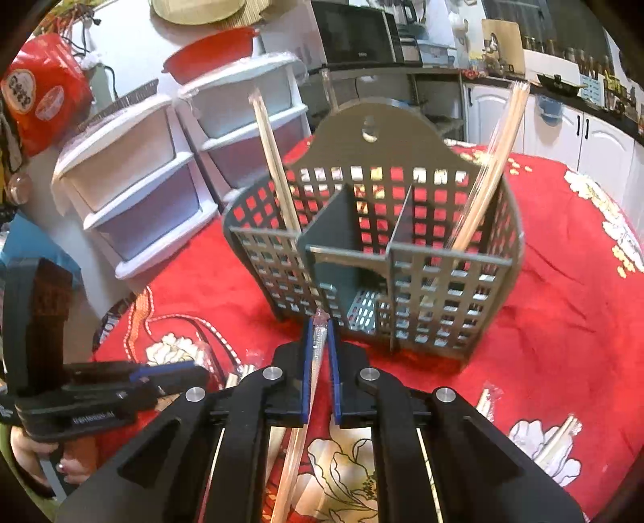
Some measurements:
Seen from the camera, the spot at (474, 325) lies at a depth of 12.3 centimetres.
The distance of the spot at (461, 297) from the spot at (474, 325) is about 2.9 centimetres.
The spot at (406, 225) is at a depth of 14.5 centimetres.
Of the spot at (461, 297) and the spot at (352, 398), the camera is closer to the spot at (352, 398).
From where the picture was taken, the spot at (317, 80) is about 58.9 centimetres away.
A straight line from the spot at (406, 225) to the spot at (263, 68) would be 60.4 centimetres long.
